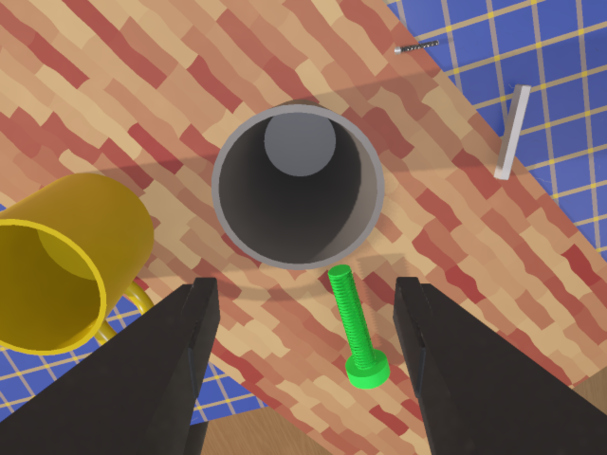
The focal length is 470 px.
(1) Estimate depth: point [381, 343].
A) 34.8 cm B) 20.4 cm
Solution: A
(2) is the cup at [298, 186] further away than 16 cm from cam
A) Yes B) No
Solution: A
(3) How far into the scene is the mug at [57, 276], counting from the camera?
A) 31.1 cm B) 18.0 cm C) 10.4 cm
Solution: A
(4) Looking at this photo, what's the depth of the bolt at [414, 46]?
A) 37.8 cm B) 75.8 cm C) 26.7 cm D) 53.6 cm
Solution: C
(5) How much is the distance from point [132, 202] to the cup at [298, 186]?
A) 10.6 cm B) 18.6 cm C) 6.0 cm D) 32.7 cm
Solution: A
